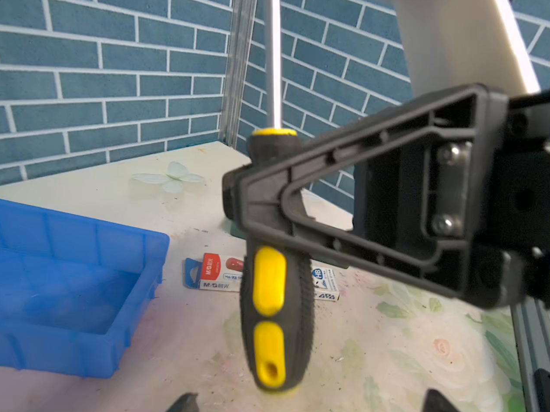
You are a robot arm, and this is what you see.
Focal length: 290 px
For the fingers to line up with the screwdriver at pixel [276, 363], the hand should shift 0.011m to the left.
